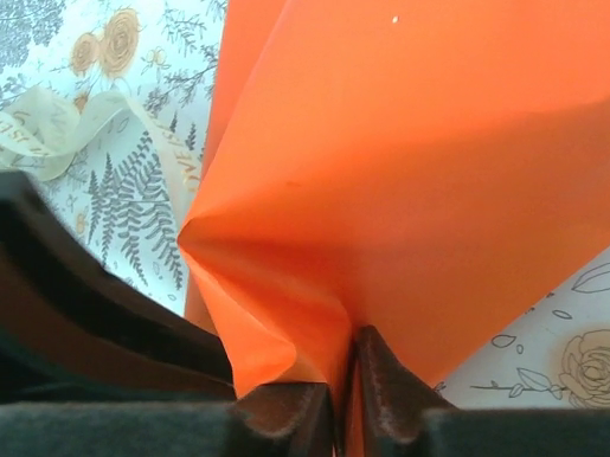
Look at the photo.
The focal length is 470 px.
(1) Sliding the camera sideways to get the cream ribbon at x=40, y=128 out of the shot quickest, which way should it move, left or right?
a) right b) left
Solution: a)
(2) For the shortest reach from an image edge to the cream ribbon at x=40, y=128, should the arm enter from the left or right edge?
a) right b) left
Solution: b)
(3) If air were blown at the orange paper at x=428, y=155 from the photo's middle outward, which way would the orange paper at x=428, y=155 be pushed, right or left?
a) left b) right
Solution: b)
